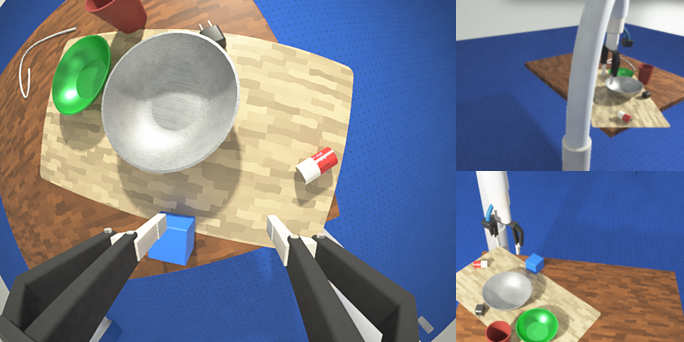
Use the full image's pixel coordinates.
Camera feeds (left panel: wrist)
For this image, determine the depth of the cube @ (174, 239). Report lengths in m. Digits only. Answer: 0.212
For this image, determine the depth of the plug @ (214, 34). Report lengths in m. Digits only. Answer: 0.206
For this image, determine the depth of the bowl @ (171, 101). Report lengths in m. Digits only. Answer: 0.239
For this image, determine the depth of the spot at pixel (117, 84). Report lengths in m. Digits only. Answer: 0.205
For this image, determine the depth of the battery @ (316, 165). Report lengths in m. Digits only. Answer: 0.218
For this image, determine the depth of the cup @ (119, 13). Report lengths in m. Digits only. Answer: 0.174
